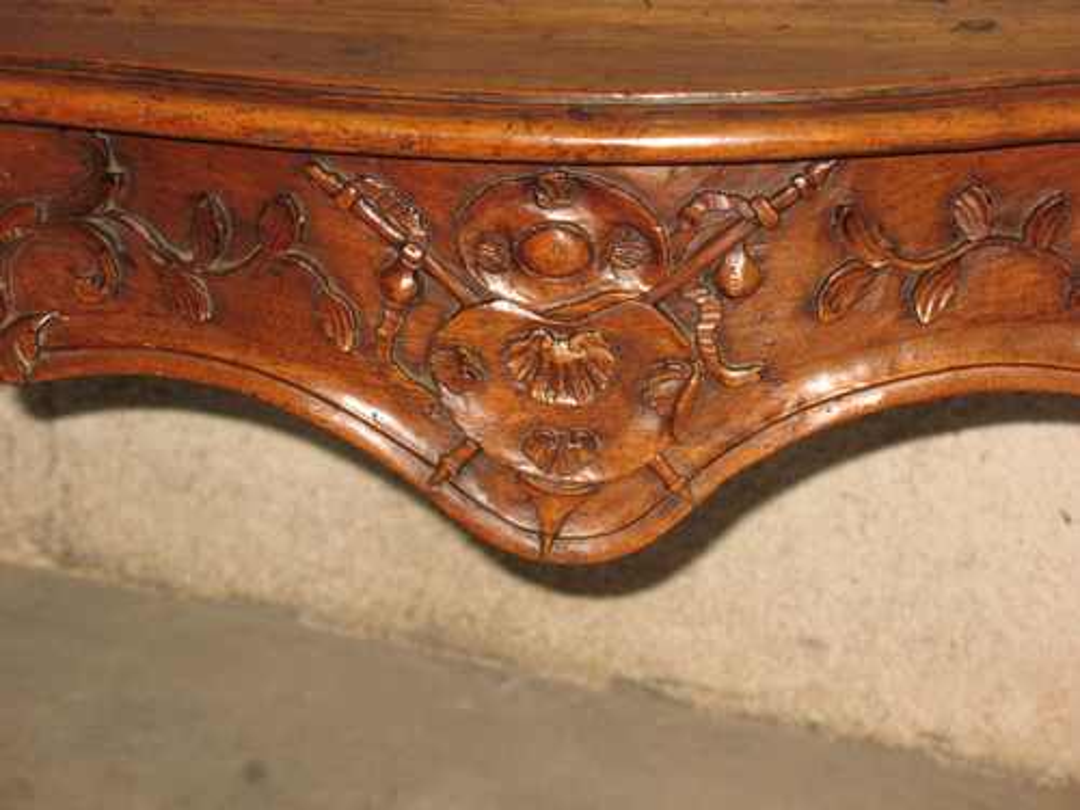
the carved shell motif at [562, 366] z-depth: 69.5 cm
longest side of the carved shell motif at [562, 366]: 4.0 cm
